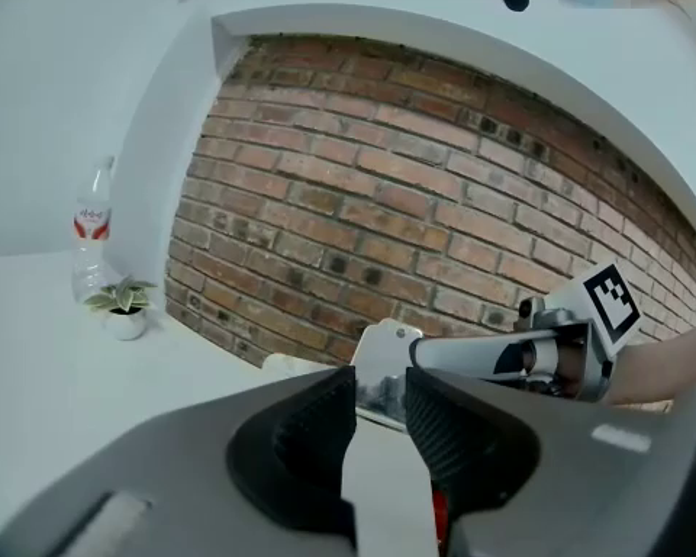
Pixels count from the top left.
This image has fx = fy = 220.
how about pixel <527, 213>, is it farther than 700mm from the camera
(A) Yes
(B) No
(B)
Q: distance between pixel <361, 187> and pixel <263, 218>?
(A) 134mm
(B) 77mm
(C) 232mm
(C)
Depth to pixel <284, 232>, please.
(A) 839mm
(B) 476mm
(C) 153mm
(D) 269mm
(B)
How far apart, point to point, are pixel <284, 232> and pixel <527, 213>?
(A) 334mm
(B) 208mm
(C) 130mm
(D) 537mm
(D)
What distance separates pixel <550, 250> from the camera?
(A) 919mm
(B) 1457mm
(C) 365mm
(D) 579mm
(C)
Depth estimate for pixel <321, 77>, please.
(A) 1275mm
(B) 235mm
(C) 413mm
(D) 725mm
(C)
From the camera's point of view, is pixel <338, 105> more than 590mm away?
(A) Yes
(B) No
(B)
Estimate the distance that separates pixel <338, 105> and pixel <321, 77>.
(A) 517mm
(B) 300mm
(C) 174mm
(D) 101mm
(D)
